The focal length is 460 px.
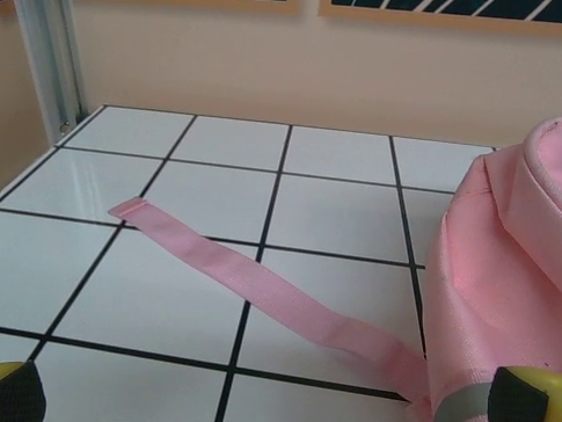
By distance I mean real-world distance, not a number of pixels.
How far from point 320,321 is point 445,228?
9.4 centimetres

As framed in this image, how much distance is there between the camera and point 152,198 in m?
0.348

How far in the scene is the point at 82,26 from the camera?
1.508 feet

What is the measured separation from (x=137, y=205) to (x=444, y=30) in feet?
1.051

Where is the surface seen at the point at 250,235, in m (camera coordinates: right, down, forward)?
(-0.021, 0.017, 0.318)

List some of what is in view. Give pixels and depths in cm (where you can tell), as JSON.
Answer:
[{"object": "backpack", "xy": [539, 255]}, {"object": "pink strap", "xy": [249, 277], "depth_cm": 28.2}]

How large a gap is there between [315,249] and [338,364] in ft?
0.305

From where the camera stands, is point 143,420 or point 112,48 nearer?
point 143,420

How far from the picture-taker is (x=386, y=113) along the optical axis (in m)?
0.476

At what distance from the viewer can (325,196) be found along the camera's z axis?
14.42 inches

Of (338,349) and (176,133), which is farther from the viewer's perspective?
(176,133)

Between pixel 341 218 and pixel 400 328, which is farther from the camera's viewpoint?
pixel 341 218

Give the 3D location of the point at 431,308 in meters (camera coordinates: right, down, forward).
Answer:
(0.056, 0.036, 0.171)

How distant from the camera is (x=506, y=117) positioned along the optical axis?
1.523ft

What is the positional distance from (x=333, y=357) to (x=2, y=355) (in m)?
0.168

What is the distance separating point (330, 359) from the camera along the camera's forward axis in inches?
9.30

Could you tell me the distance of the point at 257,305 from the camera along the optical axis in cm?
26.3

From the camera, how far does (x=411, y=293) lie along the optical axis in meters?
0.282
